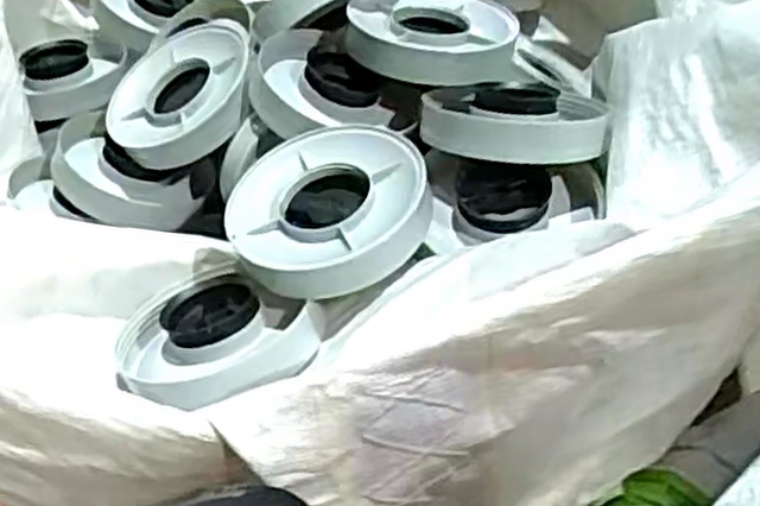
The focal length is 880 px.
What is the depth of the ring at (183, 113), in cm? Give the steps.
Edges: (180, 31), (179, 169)
Physical size ≈ 13.3 cm
Size in pixels = √((180 - 179)² + (169 - 31)²) = 138 px
Distance from the camera = focal length × physical size / size in pixels = 880 × 13.3 / 138 = 84.8 cm
